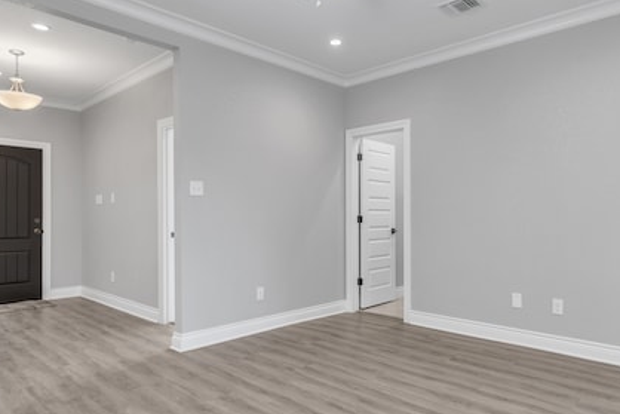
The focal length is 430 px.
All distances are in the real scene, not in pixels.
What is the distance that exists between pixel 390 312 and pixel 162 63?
12.9 feet

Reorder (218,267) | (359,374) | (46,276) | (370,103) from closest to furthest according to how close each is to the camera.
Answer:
(359,374), (218,267), (370,103), (46,276)

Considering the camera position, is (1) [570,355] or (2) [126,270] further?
(2) [126,270]

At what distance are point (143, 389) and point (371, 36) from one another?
3.52 metres

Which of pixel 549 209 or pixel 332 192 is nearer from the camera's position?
pixel 549 209

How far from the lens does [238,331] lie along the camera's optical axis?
4240 millimetres

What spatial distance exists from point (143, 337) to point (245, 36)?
10.2ft

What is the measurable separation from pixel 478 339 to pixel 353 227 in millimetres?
1998

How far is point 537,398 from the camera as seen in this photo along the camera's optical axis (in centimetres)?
265

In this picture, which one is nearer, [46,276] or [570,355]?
[570,355]

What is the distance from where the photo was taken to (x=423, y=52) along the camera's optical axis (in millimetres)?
4403

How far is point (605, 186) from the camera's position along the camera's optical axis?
3252 mm

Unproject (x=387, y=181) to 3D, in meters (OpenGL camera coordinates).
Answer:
(1.09, 0.35, -5.81)

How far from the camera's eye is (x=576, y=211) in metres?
3.42

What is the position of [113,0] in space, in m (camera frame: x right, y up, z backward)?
(-1.50, 1.60, -3.43)

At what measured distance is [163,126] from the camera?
495cm

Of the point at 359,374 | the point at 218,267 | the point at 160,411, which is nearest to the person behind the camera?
the point at 160,411

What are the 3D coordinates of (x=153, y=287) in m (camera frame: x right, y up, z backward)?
(-1.77, -0.92, -5.05)

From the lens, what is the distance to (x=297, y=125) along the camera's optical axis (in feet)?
16.1

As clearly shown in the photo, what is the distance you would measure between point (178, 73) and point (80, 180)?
376 cm

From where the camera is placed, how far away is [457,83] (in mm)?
4248

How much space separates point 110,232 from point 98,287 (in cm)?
87

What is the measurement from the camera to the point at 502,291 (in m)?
3.87
